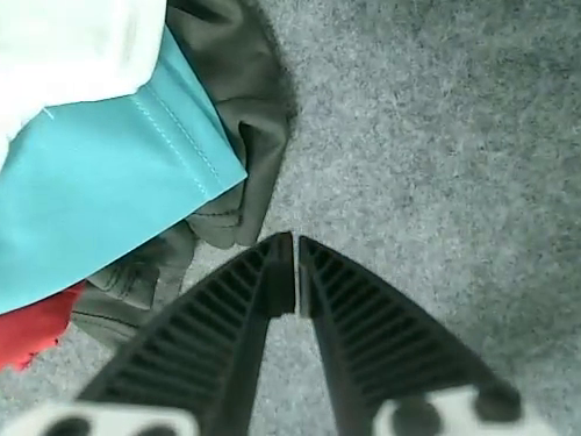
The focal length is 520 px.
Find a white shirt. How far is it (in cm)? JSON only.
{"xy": [49, 7], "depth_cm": 17.0}
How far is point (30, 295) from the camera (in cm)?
17.4
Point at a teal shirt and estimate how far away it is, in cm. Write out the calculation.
Pixel: (84, 193)
Edge pixels: (27, 125), (113, 260)
Apparent span = sqrt((113 - 27)^2 + (260 - 125)^2) = 160 px
Actual span: about 5.3 cm
Depth = focal length * actual span / apparent span = 520 * 5.3 / 160 = 17.2 cm
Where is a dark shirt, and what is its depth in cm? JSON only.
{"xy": [235, 111], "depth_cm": 19.6}
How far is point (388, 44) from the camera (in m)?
0.222
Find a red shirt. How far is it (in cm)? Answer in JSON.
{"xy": [1, 349], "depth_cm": 18.0}
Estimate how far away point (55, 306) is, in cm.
18.8
